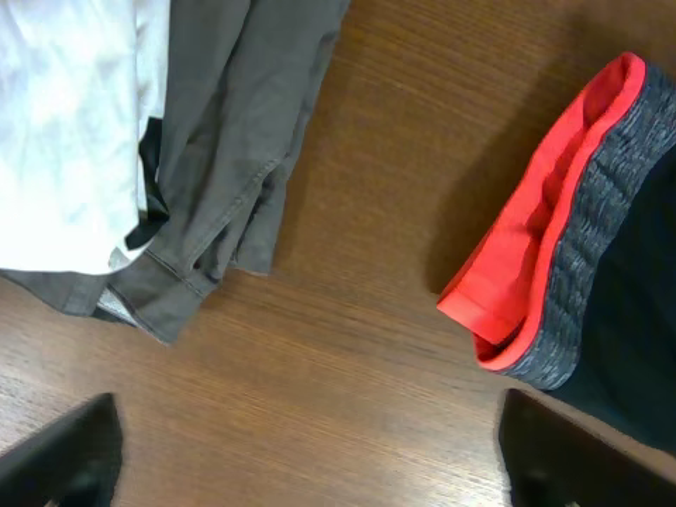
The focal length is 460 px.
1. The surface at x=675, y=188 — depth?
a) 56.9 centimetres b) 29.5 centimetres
b)
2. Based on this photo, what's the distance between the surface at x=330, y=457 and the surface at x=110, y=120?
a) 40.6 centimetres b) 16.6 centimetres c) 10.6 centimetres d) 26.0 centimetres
d)
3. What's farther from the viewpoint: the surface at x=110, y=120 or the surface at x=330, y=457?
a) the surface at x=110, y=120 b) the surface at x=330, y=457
b)
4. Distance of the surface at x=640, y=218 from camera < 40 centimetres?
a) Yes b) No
a)
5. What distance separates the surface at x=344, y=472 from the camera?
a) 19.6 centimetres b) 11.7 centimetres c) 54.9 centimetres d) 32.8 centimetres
d)
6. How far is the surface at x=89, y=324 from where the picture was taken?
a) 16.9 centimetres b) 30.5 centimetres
b)
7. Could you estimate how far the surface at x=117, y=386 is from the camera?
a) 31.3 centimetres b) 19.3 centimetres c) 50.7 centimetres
a)
